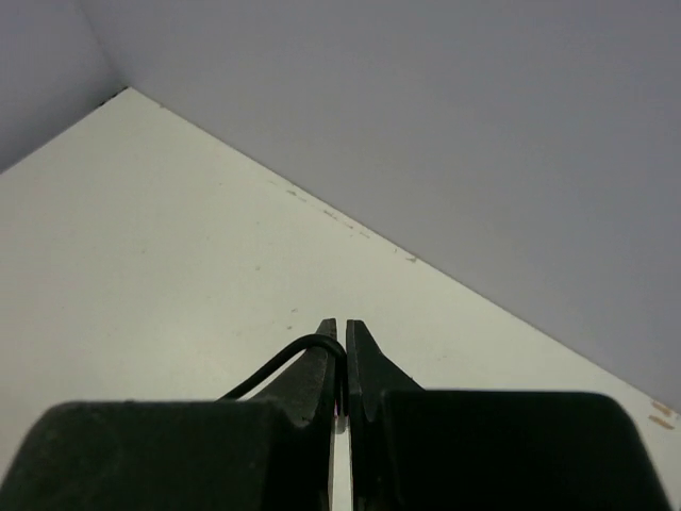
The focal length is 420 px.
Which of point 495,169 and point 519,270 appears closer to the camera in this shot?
point 495,169

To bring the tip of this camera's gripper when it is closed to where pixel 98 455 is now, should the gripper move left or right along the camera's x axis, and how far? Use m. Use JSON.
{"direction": "left", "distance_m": 0.017}

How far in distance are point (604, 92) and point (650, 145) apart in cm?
5.9

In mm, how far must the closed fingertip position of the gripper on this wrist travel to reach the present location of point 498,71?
318

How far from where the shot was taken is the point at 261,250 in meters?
0.655

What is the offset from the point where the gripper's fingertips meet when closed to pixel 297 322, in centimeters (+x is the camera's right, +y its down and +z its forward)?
(-6.7, 6.8, 45.3)

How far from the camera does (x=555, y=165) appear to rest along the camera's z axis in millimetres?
398

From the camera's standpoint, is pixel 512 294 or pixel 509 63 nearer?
pixel 509 63

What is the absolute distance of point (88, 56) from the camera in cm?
76.8

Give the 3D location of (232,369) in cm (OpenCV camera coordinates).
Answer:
(-15.3, 15.0, 56.4)

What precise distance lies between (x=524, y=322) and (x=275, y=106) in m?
0.479

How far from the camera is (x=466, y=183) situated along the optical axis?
1.585 feet

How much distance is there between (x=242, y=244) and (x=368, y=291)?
0.212 m

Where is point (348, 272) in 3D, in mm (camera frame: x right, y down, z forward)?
(4, 21, 645)

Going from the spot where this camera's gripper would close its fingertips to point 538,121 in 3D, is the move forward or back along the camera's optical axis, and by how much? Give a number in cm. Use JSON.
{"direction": "forward", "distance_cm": 22.7}

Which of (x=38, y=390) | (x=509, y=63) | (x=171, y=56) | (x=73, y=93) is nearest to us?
(x=509, y=63)

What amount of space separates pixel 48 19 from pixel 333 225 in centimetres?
58.0

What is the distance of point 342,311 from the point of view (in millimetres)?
613

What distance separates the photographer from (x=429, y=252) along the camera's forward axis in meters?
0.633

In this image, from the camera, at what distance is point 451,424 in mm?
33

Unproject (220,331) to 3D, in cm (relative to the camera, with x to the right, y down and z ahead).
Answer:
(-17.6, 10.3, 58.9)

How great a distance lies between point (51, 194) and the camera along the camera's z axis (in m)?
0.687

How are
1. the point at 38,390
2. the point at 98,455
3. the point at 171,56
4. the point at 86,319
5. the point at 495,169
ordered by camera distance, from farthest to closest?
the point at 171,56 > the point at 86,319 > the point at 38,390 > the point at 495,169 > the point at 98,455

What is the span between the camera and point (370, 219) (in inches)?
26.05

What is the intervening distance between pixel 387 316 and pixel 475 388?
0.153m

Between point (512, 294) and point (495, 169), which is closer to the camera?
point (495, 169)

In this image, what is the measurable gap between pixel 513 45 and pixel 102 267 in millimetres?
610
